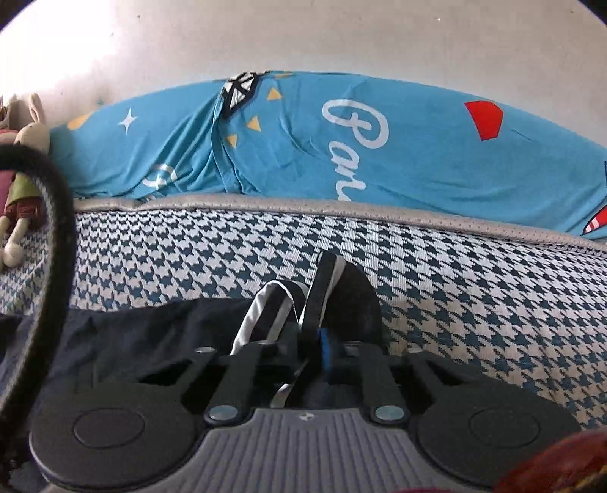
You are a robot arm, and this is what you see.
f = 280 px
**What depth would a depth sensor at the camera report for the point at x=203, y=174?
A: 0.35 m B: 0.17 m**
A

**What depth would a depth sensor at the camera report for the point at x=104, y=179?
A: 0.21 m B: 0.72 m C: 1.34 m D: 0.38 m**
D

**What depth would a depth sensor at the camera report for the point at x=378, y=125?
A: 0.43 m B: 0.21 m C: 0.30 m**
C

